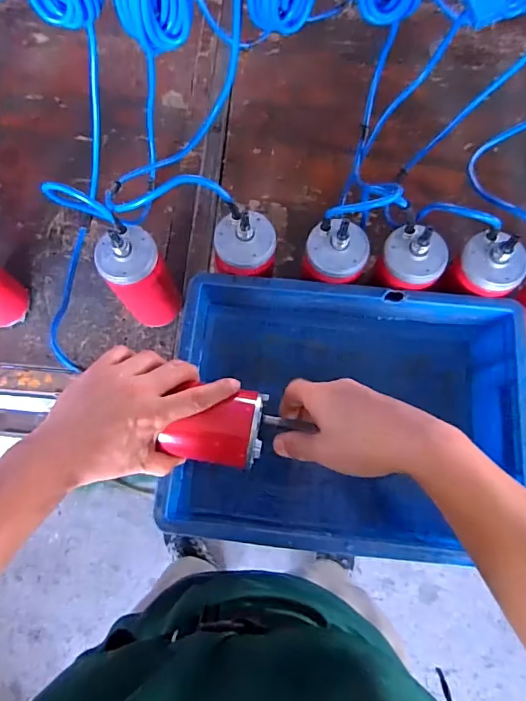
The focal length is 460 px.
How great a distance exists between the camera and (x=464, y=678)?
122.6cm

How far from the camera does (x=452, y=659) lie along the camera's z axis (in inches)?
48.88

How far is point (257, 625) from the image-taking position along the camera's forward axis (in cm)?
41.0

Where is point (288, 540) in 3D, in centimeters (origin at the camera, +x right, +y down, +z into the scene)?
(2.6, 19.6, 48.7)

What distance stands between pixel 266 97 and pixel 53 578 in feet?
4.356

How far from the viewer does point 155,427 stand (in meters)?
0.417

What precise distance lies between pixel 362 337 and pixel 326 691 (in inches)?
18.13

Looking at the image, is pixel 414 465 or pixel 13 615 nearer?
pixel 414 465

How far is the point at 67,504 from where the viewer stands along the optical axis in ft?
4.432

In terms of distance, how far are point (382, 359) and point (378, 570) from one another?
33.71 inches

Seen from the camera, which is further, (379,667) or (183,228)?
(183,228)

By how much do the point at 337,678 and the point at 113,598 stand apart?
1.174m

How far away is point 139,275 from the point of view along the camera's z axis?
1.777 ft

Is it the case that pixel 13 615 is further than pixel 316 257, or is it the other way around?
pixel 13 615

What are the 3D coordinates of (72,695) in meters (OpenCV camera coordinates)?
(-0.132, 0.238, 0.326)

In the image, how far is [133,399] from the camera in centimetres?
41.7

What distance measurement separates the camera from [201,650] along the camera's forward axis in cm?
36.1

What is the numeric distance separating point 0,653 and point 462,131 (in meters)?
1.644

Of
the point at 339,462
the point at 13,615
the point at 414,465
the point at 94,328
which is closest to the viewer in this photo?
the point at 414,465

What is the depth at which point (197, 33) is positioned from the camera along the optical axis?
83.7 centimetres

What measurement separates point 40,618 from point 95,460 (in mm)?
1179

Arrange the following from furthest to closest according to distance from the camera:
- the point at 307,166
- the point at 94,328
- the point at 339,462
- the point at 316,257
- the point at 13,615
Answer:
1. the point at 13,615
2. the point at 307,166
3. the point at 94,328
4. the point at 316,257
5. the point at 339,462

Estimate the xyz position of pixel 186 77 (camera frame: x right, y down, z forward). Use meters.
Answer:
(-0.136, -0.488, 0.812)
